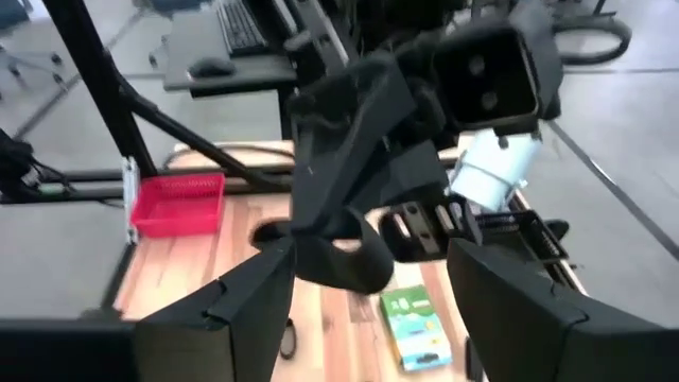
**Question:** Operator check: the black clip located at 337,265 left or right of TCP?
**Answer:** Left

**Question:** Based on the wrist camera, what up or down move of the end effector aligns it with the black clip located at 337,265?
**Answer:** Down by 0.4 in

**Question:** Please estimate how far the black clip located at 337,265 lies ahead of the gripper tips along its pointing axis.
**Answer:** 0.3 in

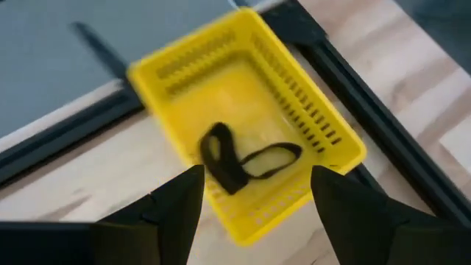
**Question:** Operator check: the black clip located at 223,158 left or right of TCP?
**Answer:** Left

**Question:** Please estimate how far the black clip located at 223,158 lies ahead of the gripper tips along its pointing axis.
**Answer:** 3.5 in

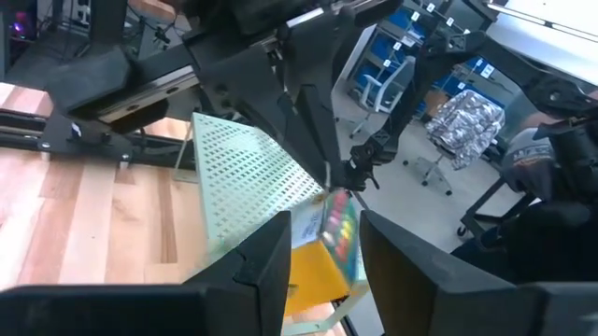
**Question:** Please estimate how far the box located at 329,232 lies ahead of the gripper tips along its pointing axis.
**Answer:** 0.9 in

